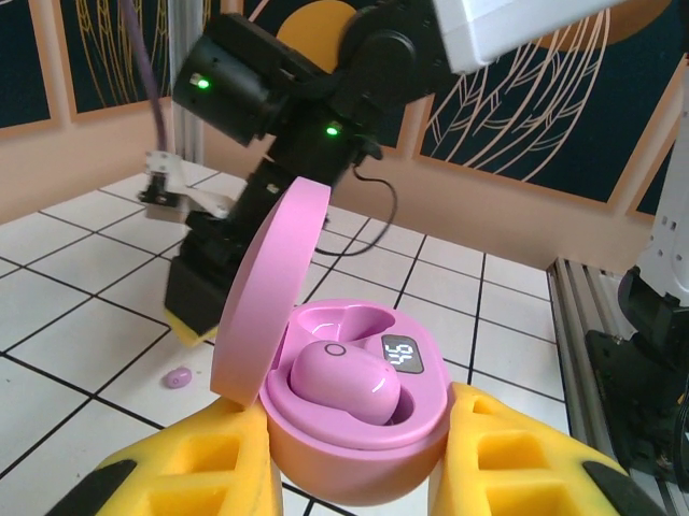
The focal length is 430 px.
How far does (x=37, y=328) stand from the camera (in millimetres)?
402

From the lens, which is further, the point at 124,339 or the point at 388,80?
the point at 124,339

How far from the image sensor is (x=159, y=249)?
1.803ft

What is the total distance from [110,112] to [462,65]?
24.18 inches

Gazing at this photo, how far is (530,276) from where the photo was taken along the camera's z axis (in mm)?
653

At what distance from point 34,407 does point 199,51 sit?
0.30m

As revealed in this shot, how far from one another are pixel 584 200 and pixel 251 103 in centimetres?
60.8

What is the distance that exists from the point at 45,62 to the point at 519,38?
0.58 meters

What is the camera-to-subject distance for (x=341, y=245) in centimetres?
63.8

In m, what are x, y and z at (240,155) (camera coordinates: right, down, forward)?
(-0.201, -0.208, 0.839)

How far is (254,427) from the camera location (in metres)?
0.07

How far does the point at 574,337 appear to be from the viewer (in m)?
0.54

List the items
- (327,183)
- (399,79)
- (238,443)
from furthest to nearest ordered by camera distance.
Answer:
(327,183), (399,79), (238,443)

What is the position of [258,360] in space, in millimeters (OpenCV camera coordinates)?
(-13, 16, 69)

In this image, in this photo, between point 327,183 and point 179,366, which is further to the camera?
point 179,366

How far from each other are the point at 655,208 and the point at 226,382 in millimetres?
773

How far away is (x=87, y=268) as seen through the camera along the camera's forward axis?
0.49 meters

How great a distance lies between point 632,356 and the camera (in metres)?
0.44

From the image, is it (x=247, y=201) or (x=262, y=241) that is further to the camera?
(x=247, y=201)

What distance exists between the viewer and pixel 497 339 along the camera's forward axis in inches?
19.97

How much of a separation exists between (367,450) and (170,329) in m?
0.41

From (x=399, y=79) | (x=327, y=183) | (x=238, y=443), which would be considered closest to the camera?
(x=238, y=443)

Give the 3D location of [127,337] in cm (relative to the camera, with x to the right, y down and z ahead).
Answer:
(-21.0, 7.5, 41.3)
